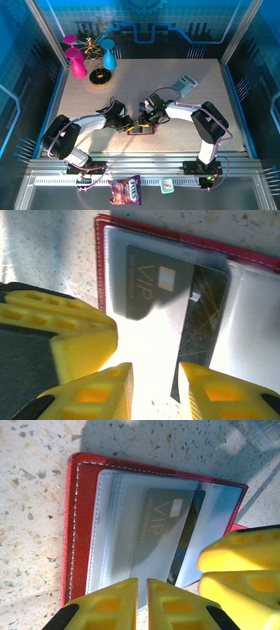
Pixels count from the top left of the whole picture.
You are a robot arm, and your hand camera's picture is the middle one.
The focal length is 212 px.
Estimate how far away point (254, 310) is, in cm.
7.8
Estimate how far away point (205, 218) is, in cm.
8.7
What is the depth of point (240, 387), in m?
0.067
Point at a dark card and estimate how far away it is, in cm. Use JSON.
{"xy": [203, 308], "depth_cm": 9.1}
